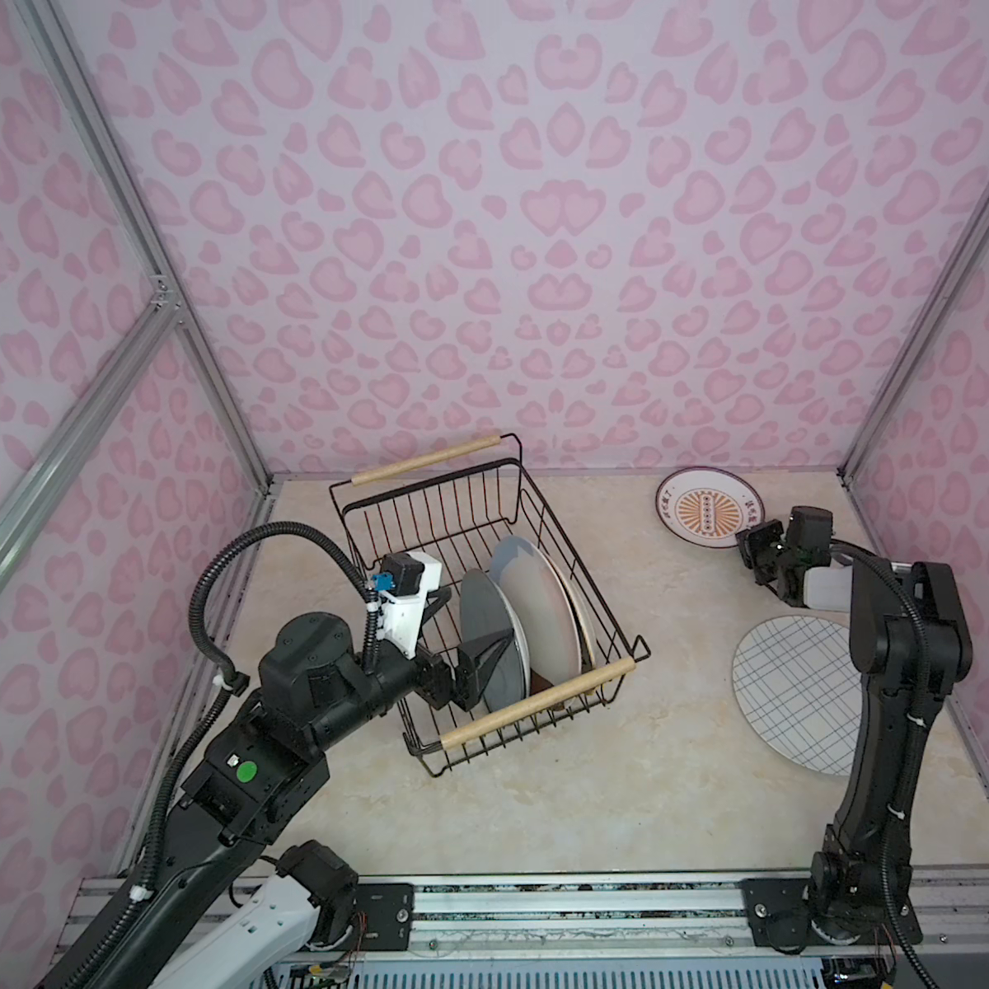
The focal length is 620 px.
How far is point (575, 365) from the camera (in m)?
1.085
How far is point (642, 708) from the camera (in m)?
0.923
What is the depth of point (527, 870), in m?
0.786
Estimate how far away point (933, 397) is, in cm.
103.2
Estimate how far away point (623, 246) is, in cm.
92.9
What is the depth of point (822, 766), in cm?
85.8
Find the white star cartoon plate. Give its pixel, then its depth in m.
(579, 619), 0.785 m
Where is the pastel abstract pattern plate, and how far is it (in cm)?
(555, 644), 84.1 cm
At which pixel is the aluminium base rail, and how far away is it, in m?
(612, 916), 0.761 m
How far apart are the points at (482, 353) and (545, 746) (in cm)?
64.7
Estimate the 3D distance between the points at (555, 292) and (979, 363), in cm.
65.0
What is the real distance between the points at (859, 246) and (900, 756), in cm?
73.1
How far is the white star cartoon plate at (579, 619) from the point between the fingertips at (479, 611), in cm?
18.2
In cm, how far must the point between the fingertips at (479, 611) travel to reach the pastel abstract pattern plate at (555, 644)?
22.4
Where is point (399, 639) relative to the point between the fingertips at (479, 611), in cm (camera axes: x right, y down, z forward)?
-6.7, 1.4, -8.5
